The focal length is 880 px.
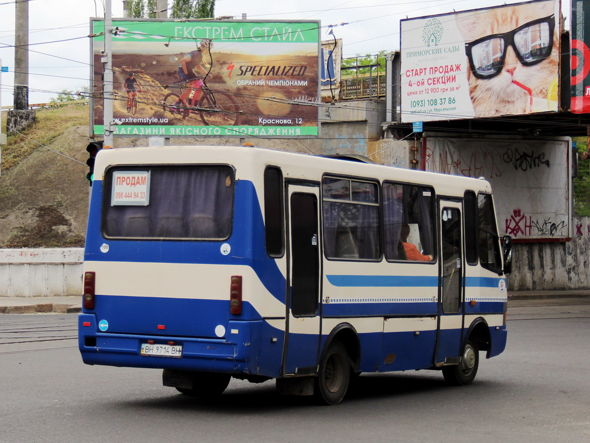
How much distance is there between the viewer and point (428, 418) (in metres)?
8.60

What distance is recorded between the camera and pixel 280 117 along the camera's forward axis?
3093 centimetres

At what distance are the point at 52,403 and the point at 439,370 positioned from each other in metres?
5.83

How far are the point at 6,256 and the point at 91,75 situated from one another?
8.02 meters

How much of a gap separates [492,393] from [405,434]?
3317 mm

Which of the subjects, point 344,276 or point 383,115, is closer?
point 344,276

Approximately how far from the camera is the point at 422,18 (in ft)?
90.7

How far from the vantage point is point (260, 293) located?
7.98 metres

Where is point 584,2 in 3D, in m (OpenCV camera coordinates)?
(8.13, -6.15, 24.84)

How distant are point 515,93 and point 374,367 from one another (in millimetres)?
18045

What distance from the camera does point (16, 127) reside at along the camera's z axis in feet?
135

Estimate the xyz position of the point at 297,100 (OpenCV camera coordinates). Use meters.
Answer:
(0.08, -4.26, 30.91)

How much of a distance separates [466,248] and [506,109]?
52.0 feet

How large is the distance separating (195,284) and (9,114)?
3600 cm

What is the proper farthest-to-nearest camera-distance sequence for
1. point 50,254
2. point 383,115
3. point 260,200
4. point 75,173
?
point 75,173
point 383,115
point 50,254
point 260,200

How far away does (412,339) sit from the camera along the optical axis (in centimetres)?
1023

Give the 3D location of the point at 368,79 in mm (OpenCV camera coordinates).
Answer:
(2653, -5167, 31957)

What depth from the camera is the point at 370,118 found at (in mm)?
29627

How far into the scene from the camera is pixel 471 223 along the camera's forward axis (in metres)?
11.5

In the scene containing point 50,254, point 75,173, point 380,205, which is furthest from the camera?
point 75,173

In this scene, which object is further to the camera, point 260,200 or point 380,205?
point 380,205

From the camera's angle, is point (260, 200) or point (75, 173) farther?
point (75, 173)

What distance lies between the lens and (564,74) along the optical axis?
25.4 metres
